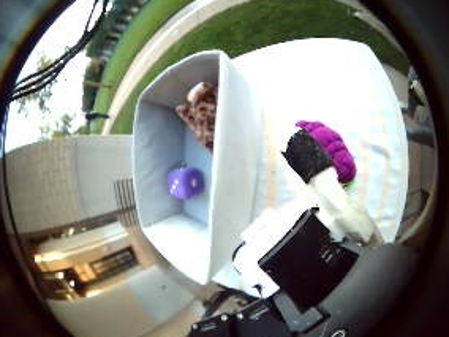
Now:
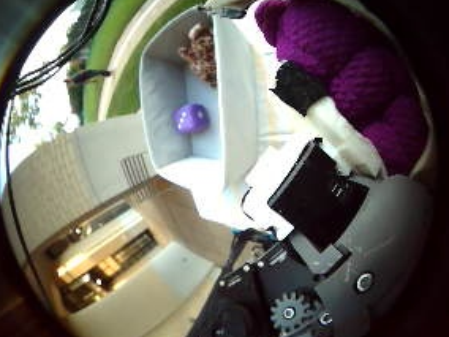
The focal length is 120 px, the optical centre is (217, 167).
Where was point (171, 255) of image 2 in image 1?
[150, 279]
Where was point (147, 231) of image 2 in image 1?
[130, 248]
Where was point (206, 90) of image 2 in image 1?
[205, 155]
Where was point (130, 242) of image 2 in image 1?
[110, 256]
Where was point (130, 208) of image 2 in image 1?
[117, 221]
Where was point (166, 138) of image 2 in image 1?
[156, 197]
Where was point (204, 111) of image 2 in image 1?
[200, 177]
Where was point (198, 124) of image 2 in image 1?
[190, 194]
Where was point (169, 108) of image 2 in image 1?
[164, 165]
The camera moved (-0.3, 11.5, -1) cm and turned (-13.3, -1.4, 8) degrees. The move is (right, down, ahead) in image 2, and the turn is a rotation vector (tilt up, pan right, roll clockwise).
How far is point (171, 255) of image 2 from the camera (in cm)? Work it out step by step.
In image 1: (150, 279)
Lens distortion: too large to triangulate
Depth ≈ 325.7 cm
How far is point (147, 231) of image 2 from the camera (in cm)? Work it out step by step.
In image 1: (130, 248)
Lens distortion: too large to triangulate
Depth ≈ 535.2 cm
